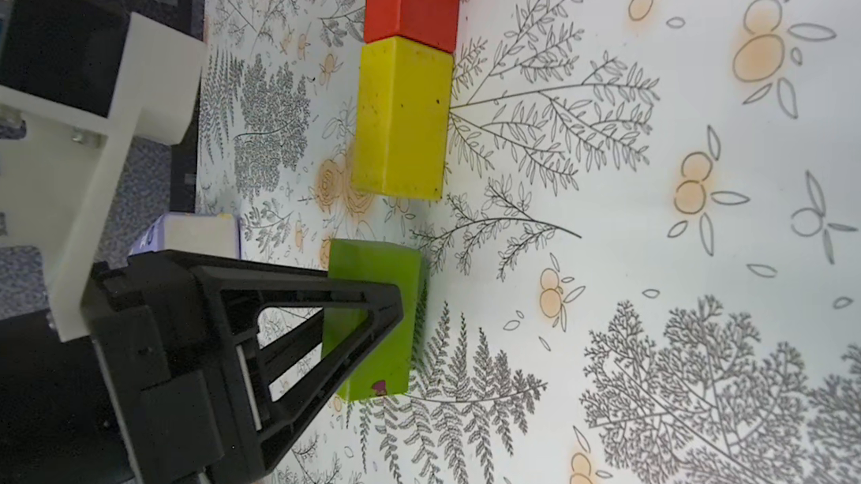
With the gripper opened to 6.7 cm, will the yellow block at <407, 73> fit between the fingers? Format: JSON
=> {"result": true}
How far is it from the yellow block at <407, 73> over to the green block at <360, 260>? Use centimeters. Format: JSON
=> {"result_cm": 7.5}
